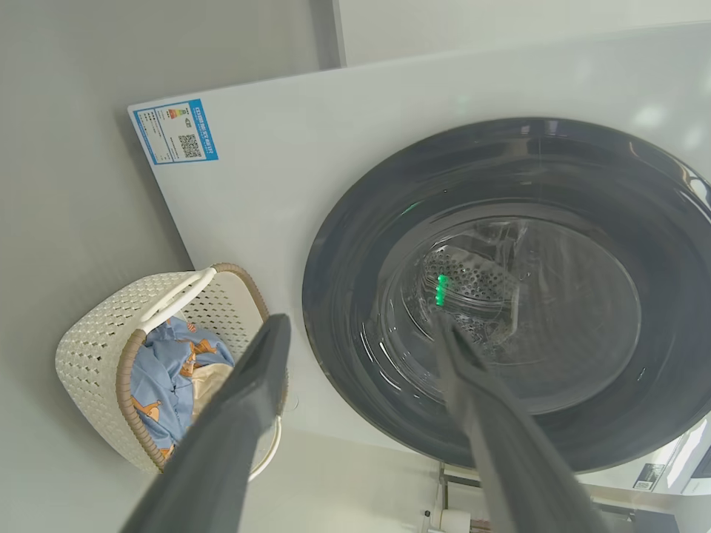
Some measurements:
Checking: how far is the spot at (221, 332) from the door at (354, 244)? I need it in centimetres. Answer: 24.6
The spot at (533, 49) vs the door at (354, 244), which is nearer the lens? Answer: spot at (533, 49)
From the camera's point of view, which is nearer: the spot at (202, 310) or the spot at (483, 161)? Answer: spot at (483, 161)
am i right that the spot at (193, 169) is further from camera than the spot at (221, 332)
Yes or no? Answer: No
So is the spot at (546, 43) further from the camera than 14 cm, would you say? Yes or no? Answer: Yes
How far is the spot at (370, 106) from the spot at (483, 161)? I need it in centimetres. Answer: 11.2
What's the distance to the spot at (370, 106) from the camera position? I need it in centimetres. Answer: 32.5
